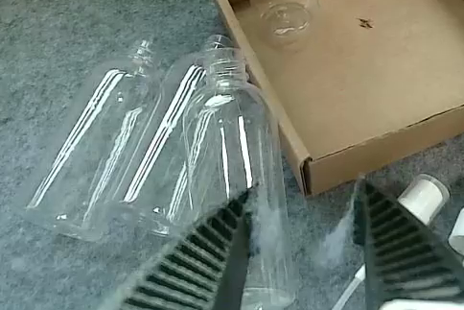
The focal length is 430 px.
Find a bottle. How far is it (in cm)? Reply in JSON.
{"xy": [67, 190], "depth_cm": 23.5}
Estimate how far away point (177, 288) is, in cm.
9.2
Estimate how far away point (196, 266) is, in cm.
9.9
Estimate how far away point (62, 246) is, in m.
0.220
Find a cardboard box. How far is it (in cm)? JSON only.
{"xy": [454, 54], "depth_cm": 25.5}
